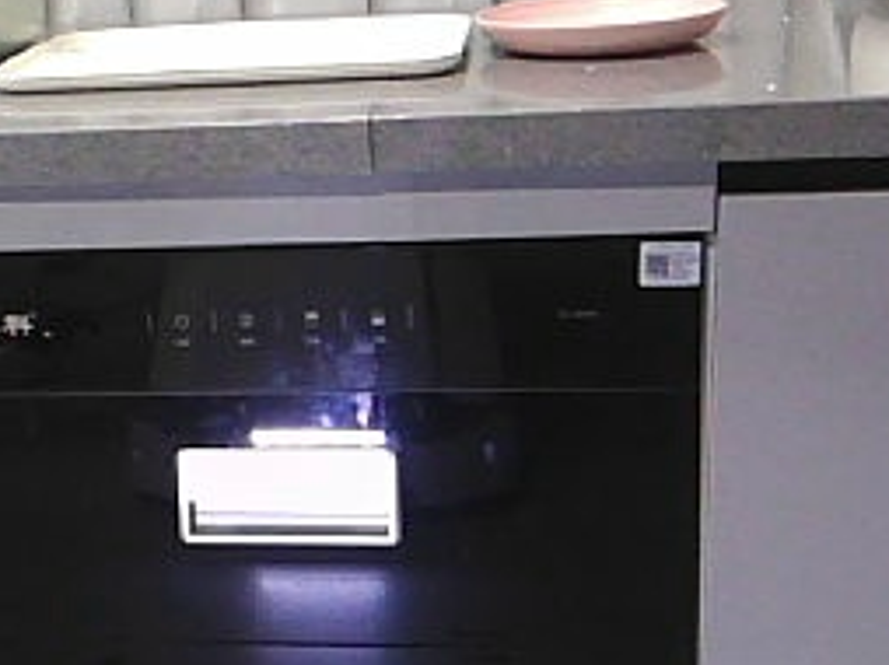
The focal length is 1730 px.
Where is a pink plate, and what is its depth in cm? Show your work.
Position in the image: (561, 26)
Opposite edges: (477, 24), (719, 24)
Size in the image = 719 - 477 = 242 px
Real size ~ 18.5 cm
Depth = focal length * real size / size in the image = 1730 * 18.5 / 242 = 132.3 cm
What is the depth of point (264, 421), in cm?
126.7
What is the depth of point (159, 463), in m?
1.293
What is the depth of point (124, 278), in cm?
124.8
